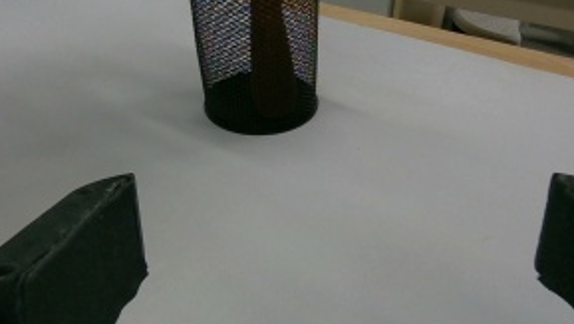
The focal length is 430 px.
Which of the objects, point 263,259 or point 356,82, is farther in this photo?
point 356,82

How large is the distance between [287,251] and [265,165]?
0.224ft

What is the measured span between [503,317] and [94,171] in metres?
0.23

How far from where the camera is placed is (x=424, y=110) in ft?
1.03

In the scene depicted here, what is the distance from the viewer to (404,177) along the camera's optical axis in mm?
254

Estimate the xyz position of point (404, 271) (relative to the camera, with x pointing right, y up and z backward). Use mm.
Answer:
(55, -51, -200)

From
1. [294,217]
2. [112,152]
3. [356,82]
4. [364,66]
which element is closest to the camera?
[294,217]

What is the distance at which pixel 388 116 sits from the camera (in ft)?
1.01

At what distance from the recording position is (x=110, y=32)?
1.431 feet

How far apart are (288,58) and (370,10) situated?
1.37 meters

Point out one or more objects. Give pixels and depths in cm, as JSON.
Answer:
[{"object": "brush handle", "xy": [273, 44], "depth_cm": 26.0}]

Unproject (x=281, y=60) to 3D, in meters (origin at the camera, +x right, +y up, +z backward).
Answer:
(-0.003, 0.063, -0.268)

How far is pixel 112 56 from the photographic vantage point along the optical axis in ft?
1.28

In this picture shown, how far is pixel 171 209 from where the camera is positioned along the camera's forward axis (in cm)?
23.6

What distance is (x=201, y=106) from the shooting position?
0.32 m

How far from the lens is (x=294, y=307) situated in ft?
0.61

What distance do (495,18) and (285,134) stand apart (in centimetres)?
192.6

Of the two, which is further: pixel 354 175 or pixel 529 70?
pixel 529 70
